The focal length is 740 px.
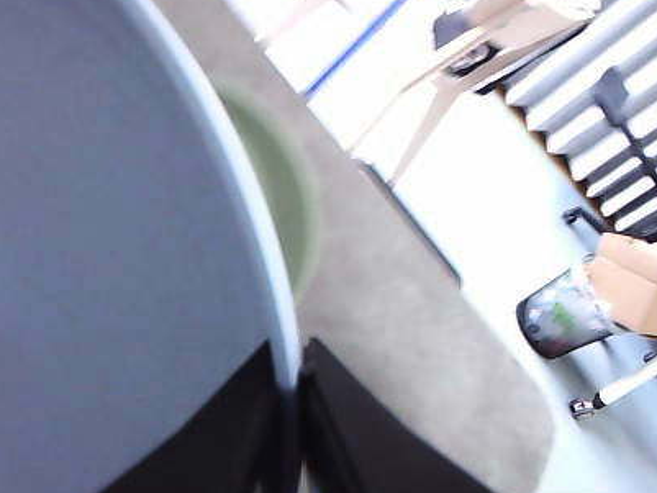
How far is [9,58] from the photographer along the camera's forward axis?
0.15 metres

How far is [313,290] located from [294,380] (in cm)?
62.7

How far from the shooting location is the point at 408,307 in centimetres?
83.1

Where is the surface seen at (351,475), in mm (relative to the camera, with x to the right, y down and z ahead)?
(3, 26, 86)

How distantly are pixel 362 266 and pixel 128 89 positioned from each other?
26.96 inches

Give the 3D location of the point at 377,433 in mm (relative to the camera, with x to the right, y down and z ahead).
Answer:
(6, 24, 96)

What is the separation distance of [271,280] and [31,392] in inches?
3.49

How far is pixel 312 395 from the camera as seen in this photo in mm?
109

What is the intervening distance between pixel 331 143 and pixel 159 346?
2.491ft

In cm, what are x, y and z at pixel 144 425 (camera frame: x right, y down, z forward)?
(-3.9, 3.8, 16.0)

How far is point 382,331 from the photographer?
0.78m

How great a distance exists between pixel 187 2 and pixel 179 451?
0.82 metres

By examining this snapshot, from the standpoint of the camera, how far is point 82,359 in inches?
6.48

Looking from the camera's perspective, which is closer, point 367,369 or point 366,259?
point 367,369

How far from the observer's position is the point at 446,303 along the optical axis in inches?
34.69

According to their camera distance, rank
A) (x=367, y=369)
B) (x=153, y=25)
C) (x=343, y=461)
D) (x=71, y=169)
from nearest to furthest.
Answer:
(x=343, y=461)
(x=153, y=25)
(x=71, y=169)
(x=367, y=369)

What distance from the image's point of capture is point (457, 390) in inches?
31.99

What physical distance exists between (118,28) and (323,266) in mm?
646

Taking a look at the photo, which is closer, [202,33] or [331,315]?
[331,315]

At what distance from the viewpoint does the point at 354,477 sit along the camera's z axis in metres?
0.09

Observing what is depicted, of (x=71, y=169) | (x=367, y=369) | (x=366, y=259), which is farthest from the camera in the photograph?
(x=366, y=259)

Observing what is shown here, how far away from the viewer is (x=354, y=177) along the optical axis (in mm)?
892

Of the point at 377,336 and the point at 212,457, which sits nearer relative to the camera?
the point at 212,457
